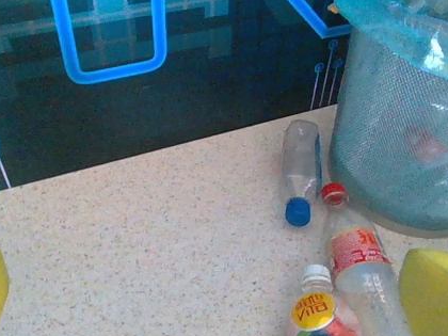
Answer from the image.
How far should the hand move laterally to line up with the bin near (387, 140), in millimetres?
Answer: Right by 211 millimetres
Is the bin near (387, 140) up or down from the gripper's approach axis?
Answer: Down
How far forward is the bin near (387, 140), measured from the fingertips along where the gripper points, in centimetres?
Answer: About 34.3 centimetres
